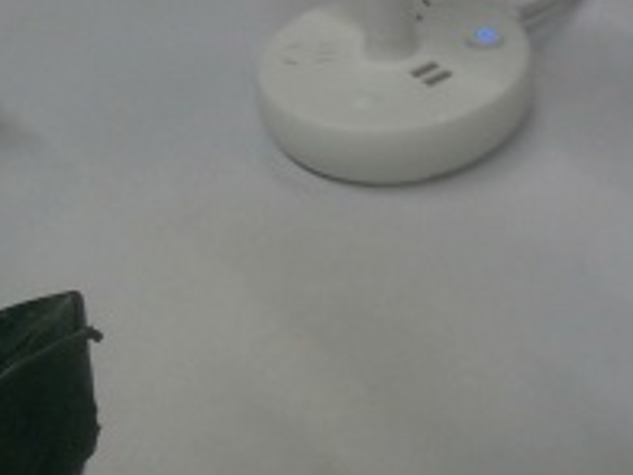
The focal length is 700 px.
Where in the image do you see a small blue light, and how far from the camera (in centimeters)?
[486,37], 29.1 centimeters

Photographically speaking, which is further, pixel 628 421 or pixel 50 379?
pixel 628 421

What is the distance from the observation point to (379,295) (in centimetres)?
24.1

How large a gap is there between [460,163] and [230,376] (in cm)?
12.0

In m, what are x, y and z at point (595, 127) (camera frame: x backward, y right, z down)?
(-0.290, 0.117, -0.046)

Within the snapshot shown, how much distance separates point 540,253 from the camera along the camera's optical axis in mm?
244

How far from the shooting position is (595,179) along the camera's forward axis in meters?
0.268

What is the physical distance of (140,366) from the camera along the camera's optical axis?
9.23 inches

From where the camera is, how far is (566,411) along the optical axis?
198 mm

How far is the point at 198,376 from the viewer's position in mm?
228

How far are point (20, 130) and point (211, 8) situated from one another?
13.1 centimetres

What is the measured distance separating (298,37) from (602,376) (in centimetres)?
19.6

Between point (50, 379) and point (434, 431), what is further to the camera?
point (434, 431)

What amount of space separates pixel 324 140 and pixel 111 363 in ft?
0.369

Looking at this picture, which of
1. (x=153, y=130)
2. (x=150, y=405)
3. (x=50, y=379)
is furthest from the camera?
(x=153, y=130)

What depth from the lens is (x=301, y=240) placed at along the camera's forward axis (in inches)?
10.49

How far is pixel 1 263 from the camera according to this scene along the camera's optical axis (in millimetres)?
281

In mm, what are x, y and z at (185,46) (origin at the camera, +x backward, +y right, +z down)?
(-386, -69, -101)
